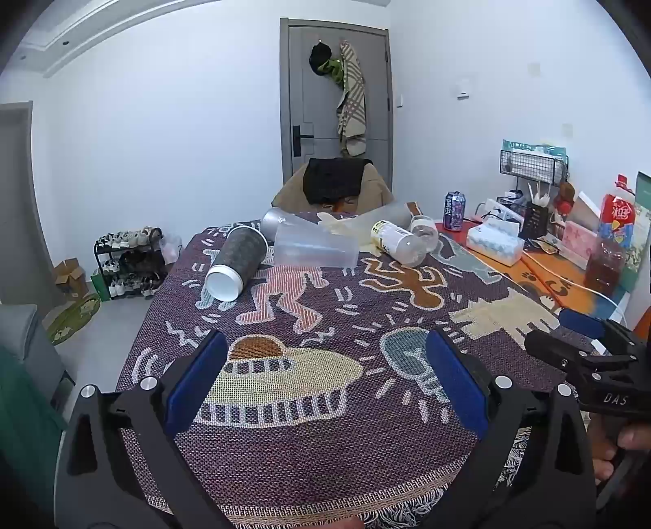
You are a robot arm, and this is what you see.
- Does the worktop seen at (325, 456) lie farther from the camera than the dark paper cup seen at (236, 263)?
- No.
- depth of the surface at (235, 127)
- 153.6 centimetres.
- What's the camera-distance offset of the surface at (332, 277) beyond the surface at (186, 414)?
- 38.7 centimetres.
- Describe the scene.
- A table covered with a dark purple patterned cloth holds several cups and containers, with black and blue gripper parts in the foreground. To the right is a cluttered surface with tissues, a can and a bottle. Behind are white walls, a grey door with clothes hanging on it, and a shoe rack.
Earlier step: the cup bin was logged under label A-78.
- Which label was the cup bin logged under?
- The cup bin was logged under label A-78.
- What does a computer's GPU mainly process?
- Graphics and parallel calculations
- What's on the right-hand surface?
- Tissues, a can, a red-capped bottle, a wire basket
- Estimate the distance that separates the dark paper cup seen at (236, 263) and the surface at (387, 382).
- 28.2 centimetres.
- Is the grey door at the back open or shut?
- The grey door at the back is shut.
